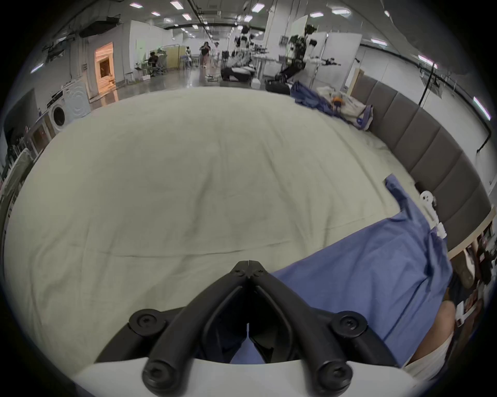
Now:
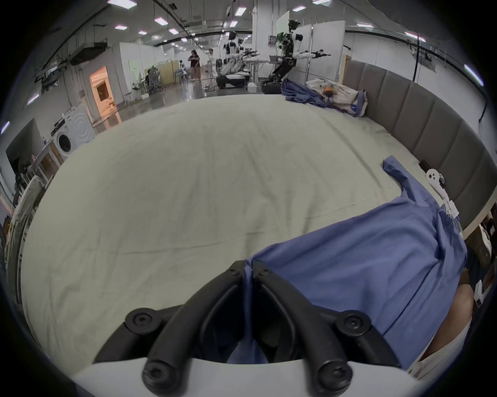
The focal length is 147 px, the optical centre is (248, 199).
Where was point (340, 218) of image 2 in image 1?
[352, 231]
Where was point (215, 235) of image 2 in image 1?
[234, 241]
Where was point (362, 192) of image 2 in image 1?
[368, 207]
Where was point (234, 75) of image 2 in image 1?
[240, 69]
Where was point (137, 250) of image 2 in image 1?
[137, 253]
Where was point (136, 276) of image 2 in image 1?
[136, 285]
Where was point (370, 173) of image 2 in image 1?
[374, 188]
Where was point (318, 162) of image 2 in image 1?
[331, 172]
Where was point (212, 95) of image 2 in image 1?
[215, 85]
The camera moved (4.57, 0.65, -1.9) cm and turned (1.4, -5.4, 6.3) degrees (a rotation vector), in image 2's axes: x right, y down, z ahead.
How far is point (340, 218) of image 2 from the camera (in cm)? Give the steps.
Same point in image 1: (352, 231)
Lens distortion: too large to triangulate
Depth: about 19.0 cm
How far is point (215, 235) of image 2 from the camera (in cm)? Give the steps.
Same point in image 1: (234, 241)
Lens distortion: small
With the camera's turn undone = (234, 241) rotated by (-1.4, 5.4, -6.3) degrees = (253, 245)
Parallax in x = 253 - 215 = 38 px
Pixels from centre = 253 - 248 = 5 px
Depth = (focal length * move right - pixels from centre * move ahead) / parallax = (147 * 4.57 - 5 * (-1.9)) / 38 = (671.79 - (-9.5)) / 38 = 681.29 / 38 = 17.9 cm
